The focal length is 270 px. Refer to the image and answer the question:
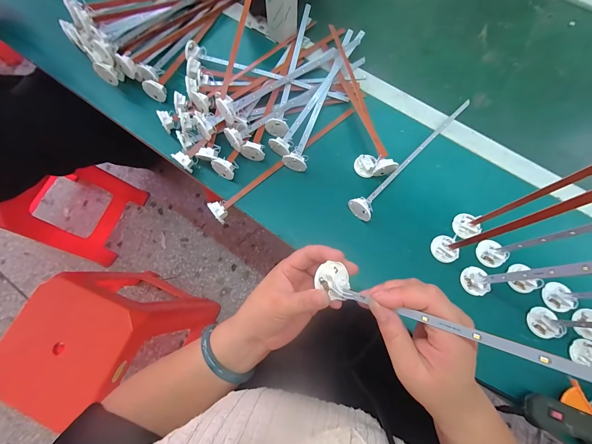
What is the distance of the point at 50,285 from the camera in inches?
23.94

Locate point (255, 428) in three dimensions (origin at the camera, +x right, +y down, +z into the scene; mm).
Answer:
(-32, 166, 216)

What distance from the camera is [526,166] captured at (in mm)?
423

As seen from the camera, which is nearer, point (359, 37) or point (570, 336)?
point (570, 336)

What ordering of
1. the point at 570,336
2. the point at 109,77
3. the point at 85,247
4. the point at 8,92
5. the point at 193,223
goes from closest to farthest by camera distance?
the point at 570,336
the point at 109,77
the point at 8,92
the point at 85,247
the point at 193,223

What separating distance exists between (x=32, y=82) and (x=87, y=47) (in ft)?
1.250

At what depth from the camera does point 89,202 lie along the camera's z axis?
1175mm

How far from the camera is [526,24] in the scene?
51.4 centimetres

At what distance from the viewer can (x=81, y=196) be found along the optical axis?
1.166 m

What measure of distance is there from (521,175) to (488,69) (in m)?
0.214

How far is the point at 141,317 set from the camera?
2.190ft

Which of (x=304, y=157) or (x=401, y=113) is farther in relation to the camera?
(x=401, y=113)

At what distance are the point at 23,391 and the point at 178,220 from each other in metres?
0.689

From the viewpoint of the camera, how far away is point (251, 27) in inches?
20.28

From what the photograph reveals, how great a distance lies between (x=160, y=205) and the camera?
1.166m

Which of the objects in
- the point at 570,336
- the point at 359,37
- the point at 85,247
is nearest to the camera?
the point at 570,336

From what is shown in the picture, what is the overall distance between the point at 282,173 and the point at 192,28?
338 mm

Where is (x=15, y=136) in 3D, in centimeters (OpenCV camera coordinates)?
(-65.1, -19.8, 62.4)

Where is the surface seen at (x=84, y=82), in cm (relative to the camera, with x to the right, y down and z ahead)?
(-39.4, -25.9, 50.0)

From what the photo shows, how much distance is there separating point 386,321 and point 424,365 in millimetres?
41

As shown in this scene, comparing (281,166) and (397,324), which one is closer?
(397,324)

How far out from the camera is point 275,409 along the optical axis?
0.771 feet

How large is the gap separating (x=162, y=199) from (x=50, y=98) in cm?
53.9
